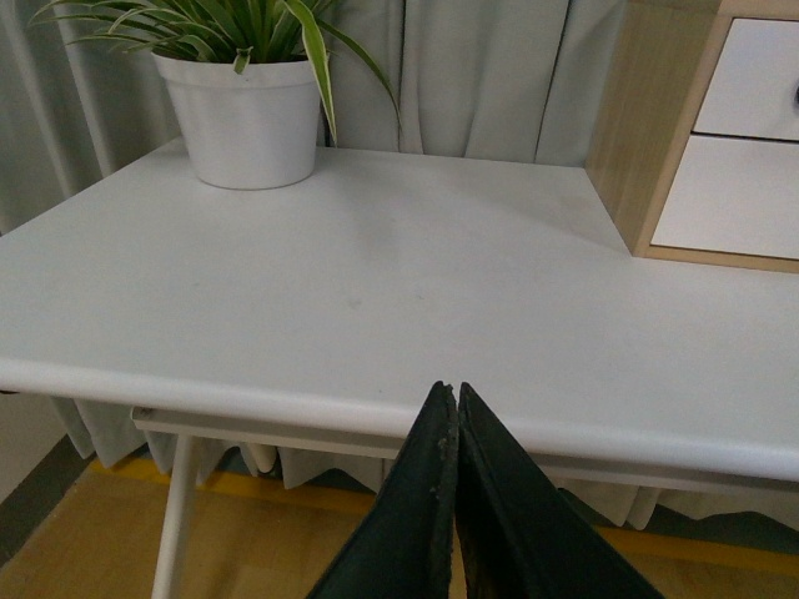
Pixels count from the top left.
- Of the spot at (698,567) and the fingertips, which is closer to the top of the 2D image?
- the fingertips
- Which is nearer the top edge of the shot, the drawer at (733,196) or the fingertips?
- the drawer at (733,196)
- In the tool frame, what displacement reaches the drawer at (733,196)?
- 27.9 centimeters to the right, 6.1 centimeters down and 33.7 centimeters forward
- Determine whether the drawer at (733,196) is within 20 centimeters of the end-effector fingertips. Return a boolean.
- false
